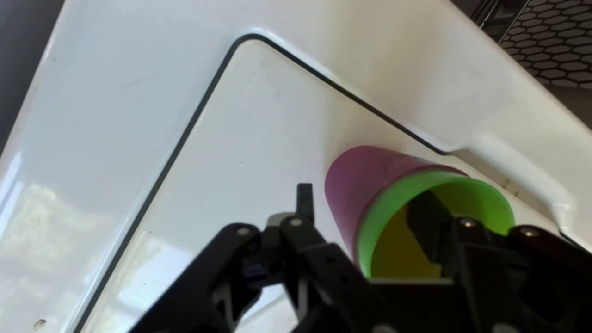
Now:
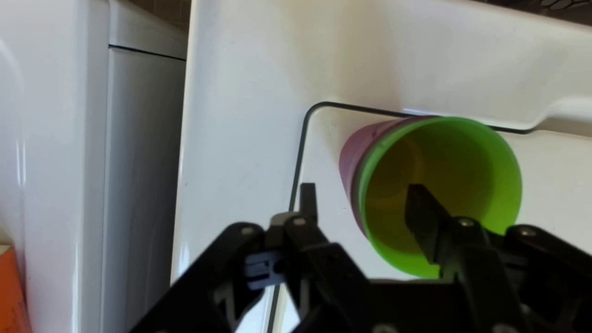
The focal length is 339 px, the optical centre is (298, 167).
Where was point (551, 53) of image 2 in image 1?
[491, 85]
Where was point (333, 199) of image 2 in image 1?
[233, 148]
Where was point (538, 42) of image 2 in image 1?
[485, 69]
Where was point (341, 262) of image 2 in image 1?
on the gripper
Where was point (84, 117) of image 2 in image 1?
out of view
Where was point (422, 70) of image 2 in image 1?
[373, 47]
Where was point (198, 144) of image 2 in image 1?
[87, 16]
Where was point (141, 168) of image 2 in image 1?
[14, 35]
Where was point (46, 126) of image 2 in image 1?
out of view
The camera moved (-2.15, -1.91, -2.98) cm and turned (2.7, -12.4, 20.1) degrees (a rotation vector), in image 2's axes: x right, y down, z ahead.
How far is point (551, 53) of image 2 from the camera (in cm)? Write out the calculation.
Same point in image 1: (491, 85)
Lens distortion: small
Corrected for the turn = (491, 85) rotated by (-2.7, 12.4, -20.1) degrees = (552, 7)
Disparity in y = 7 - 53 = -46 px
Pixels from centre = 7 - 167 = -160 px
Depth = (focal length * move down - pixels from centre * move ahead) / disparity = (339 * (-1.91) - (-160) * (-2.98)) / (-46) = (-647.49 - 476.8) / (-46) = -1124.29 / (-46) = 24.4 cm
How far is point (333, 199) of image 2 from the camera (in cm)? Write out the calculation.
Same point in image 1: (233, 148)
Lens distortion: small
Corrected for the turn = (233, 148) rotated by (-2.7, 12.4, -20.1) degrees = (306, 174)
Disparity in x = 306 - 333 = -27 px
Pixels from centre = 306 - 298 = 8 px
Depth = (focal length * move right - pixels from centre * move ahead) / disparity = (339 * (-2.15) - 8 * (-2.98)) / (-27) = (-728.85 - (-23.84)) / (-27) = -705.01 / (-27) = 26.1 cm
